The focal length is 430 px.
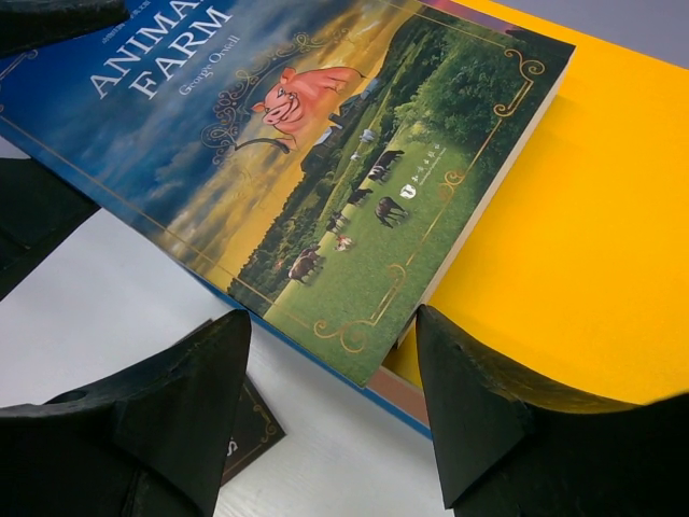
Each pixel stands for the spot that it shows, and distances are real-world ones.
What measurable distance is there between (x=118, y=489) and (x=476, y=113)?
171 mm

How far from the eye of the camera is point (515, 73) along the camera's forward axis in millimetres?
181

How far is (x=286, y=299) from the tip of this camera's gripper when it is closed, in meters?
0.018

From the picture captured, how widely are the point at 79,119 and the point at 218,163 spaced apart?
6.8 centimetres

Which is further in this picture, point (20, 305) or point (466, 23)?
point (20, 305)

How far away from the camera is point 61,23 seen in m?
0.186

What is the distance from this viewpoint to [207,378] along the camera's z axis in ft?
0.341

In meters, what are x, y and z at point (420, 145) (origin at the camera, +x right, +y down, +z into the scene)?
(0.030, -0.047, 0.171)

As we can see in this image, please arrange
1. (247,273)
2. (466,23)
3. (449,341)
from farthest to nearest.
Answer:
(466,23) > (247,273) > (449,341)

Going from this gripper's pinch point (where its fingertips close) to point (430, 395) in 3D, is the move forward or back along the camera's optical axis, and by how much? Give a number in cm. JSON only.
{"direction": "back", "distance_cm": 2.7}

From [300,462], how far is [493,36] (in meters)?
0.368

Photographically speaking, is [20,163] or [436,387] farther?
[20,163]

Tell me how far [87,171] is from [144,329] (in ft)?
1.035

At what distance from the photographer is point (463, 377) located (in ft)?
0.291

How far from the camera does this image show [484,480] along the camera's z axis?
76 millimetres

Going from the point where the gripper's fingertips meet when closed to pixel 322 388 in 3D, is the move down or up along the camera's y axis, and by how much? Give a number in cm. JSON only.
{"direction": "down", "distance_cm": 10.5}

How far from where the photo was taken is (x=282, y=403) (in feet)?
1.358

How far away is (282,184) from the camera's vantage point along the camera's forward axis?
17.0 cm

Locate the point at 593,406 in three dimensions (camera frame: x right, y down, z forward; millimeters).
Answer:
(37, 22, 62)

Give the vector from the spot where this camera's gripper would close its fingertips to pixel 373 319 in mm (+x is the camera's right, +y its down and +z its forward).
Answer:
(15, 1, 0)

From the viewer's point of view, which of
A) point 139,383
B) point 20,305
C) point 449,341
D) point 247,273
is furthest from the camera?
point 20,305

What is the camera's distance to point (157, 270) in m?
0.477

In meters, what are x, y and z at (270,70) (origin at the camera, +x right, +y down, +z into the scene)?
(-0.034, -0.086, 0.190)

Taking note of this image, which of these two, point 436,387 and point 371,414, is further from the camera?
point 371,414

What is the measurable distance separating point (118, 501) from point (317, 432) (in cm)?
35.6

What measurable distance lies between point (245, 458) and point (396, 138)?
0.338 meters

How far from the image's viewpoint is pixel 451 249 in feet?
0.514
